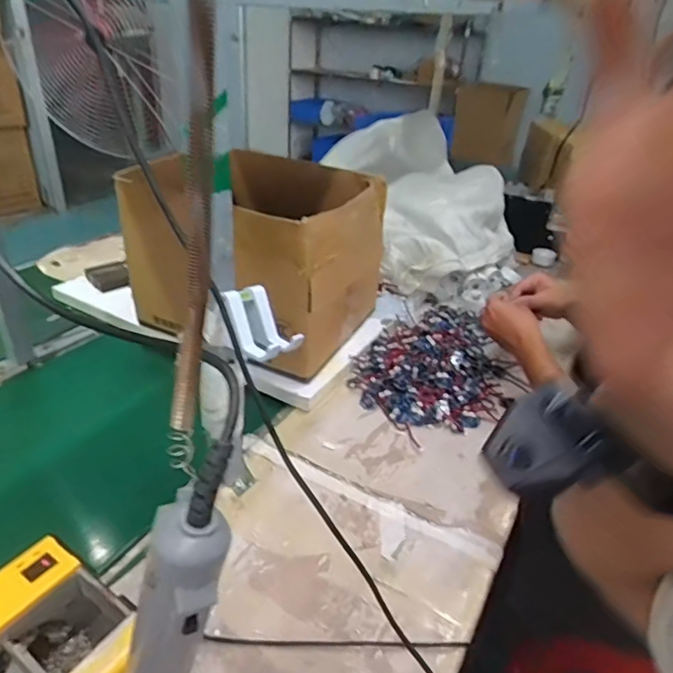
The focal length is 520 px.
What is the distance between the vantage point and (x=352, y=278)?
2.747 ft

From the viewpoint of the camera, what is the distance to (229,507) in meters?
0.619

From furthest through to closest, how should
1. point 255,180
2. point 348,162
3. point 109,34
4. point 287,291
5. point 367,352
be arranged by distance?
point 109,34 > point 348,162 > point 255,180 > point 367,352 > point 287,291

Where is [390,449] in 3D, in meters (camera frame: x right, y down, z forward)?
(0.075, 0.156, 0.721)

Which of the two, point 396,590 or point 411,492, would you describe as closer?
point 396,590

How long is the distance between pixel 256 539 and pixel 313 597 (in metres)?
0.093

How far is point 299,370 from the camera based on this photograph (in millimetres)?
771

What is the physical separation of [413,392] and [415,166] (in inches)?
32.41

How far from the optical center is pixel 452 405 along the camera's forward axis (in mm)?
780

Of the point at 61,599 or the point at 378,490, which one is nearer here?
the point at 61,599

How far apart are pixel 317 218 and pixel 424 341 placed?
284 millimetres

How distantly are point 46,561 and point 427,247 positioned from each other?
2.754ft

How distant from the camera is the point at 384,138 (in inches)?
55.40

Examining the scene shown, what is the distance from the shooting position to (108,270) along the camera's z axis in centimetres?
100.6

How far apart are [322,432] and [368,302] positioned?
301 millimetres

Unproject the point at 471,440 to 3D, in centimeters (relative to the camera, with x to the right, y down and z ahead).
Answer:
(19.0, 14.6, 73.8)

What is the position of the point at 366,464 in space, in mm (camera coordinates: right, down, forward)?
(40, 169, 689)

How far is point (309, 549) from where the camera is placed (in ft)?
1.881

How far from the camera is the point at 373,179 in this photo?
0.810m

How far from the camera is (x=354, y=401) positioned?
79.7cm

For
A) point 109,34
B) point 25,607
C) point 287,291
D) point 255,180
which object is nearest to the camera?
point 25,607

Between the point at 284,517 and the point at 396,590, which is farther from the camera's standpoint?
the point at 284,517

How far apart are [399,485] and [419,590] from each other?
144 mm
